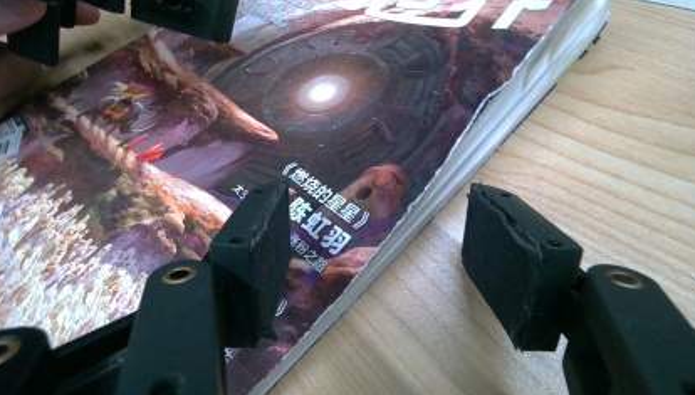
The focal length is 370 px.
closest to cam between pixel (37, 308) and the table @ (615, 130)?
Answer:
Pixel (37, 308).
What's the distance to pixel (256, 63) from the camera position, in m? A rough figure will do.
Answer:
0.17 m.
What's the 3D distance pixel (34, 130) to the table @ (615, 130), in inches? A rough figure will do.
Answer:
10 in.
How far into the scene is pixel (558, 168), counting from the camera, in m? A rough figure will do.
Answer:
0.12 m.
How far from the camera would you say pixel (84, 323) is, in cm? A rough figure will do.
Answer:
10 cm.
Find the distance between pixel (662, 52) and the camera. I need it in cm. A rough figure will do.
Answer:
14 cm.
